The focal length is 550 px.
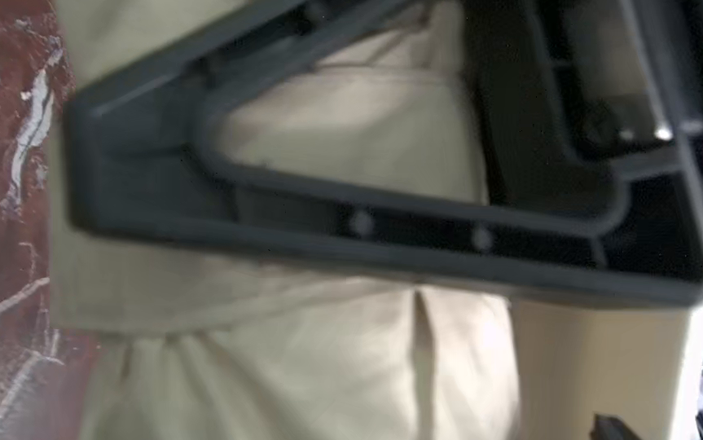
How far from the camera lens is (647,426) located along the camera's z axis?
0.105m

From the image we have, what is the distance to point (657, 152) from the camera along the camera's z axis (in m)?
0.087

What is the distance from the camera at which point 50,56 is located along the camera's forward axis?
420 millimetres

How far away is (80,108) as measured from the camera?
0.232 feet

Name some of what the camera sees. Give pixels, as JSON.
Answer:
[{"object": "beige folded umbrella", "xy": [274, 439]}]

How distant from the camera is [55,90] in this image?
41.8cm

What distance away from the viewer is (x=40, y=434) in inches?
14.32

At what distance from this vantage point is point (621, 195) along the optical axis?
0.292 feet
